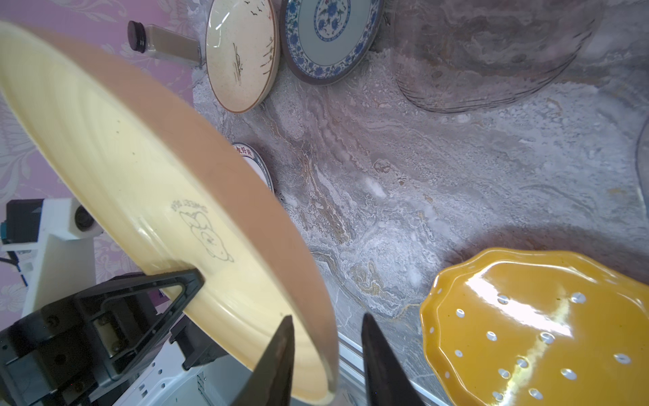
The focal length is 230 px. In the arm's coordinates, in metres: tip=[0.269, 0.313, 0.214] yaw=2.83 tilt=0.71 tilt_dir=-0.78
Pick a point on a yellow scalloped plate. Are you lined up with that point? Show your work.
Yellow scalloped plate: pixel (535, 322)
Going straight down, the gripper lands at: (324, 327)
Gap right in the picture ≈ 0.091 m
Gap up in the picture ≈ -0.074 m (as if seen from straight overhead; perspective puts the point's pixel above the landing spot)
Picture right, in the arm's axes = (cos(yaw), sin(yaw)) = (cos(2.83), sin(2.83)) = (-0.952, 0.307)
Picture up, in the arm's axes = (-sin(yaw), cos(yaw)) = (-0.307, -0.952)
Move = gap right * picture right + gap up * picture up = 0.091 * (-0.952, 0.307) + (-0.074) * (-0.307, -0.952) = (-0.064, 0.098) m
New position = tip + move = (0.269, 0.313) + (-0.064, 0.098) = (0.205, 0.411) m
Distance to move = sqrt((-0.064)^2 + 0.098^2) = 0.117 m
Lined up (within 0.02 m)? 0.117 >= 0.02, so no
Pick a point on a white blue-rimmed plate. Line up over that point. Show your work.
White blue-rimmed plate: pixel (328, 30)
Going straight down, the gripper lands at: (324, 327)
Gap right in the picture ≈ -0.136 m
Gap up in the picture ≈ 0.213 m
Picture right, in the arm's axes = (cos(yaw), sin(yaw)) = (cos(2.83), sin(2.83)) = (-0.952, 0.307)
Picture up, in the arm's axes = (-sin(yaw), cos(yaw)) = (-0.307, -0.952)
Move = gap right * picture right + gap up * picture up = -0.136 * (-0.952, 0.307) + 0.213 * (-0.307, -0.952) = (0.064, -0.245) m
New position = tip + move = (0.269, 0.313) + (0.064, -0.245) = (0.333, 0.068) m
Distance to move = sqrt(0.064^2 + (-0.245)^2) = 0.253 m
Lined up already (within 0.02 m)? 0.253 >= 0.02, so no
